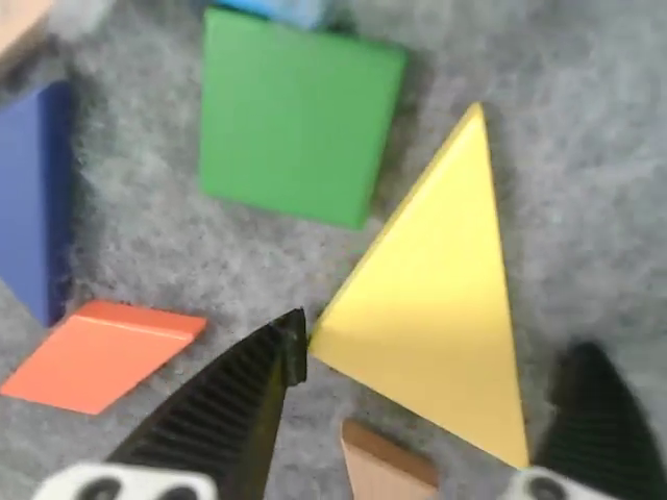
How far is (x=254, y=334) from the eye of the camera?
10.8 centimetres

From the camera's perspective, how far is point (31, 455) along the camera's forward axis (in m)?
0.170

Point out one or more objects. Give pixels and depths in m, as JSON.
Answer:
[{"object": "yellow triangle", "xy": [438, 302], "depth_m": 0.105}]

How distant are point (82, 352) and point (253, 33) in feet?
0.319

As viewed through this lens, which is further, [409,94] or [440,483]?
[440,483]

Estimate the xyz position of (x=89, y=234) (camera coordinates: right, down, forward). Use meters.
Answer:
(-0.058, -0.002, 0.116)

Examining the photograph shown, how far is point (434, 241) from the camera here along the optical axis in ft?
0.320

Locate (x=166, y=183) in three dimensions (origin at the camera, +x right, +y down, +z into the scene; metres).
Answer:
(-0.036, -0.013, 0.105)

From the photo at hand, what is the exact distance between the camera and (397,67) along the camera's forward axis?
81mm

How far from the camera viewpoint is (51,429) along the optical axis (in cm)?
15.9

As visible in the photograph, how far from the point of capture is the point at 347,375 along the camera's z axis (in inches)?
4.94

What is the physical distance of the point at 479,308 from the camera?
10.4 centimetres

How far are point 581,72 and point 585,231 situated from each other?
0.032 meters

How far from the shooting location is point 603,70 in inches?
3.18

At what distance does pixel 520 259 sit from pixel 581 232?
0.013 meters

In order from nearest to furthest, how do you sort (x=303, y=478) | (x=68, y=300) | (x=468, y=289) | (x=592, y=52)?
(x=592, y=52) → (x=468, y=289) → (x=68, y=300) → (x=303, y=478)

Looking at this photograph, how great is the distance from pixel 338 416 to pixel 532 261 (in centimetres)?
6.8

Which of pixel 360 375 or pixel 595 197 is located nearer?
pixel 595 197
